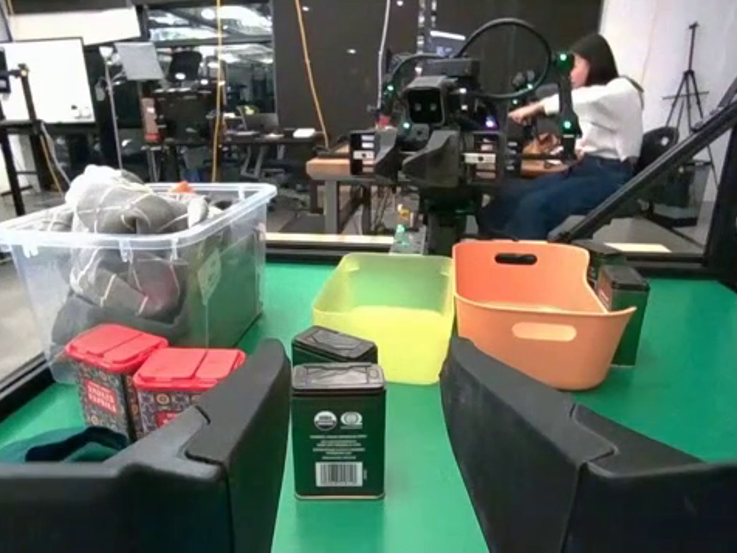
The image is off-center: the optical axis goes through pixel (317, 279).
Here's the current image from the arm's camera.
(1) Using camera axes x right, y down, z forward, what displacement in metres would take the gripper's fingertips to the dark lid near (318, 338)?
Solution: -0.010, 0.023, 0.245
